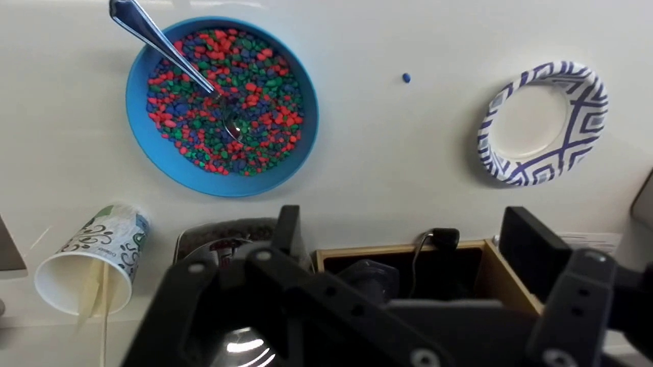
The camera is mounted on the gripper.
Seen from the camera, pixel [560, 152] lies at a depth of 18.3 in.
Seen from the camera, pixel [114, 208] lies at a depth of 17.7 in.
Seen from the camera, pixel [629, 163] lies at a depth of 19.4 in.
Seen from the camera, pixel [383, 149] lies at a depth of 17.8 in.
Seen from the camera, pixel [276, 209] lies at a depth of 19.2 in.
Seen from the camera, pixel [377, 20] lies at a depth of 14.9 in.
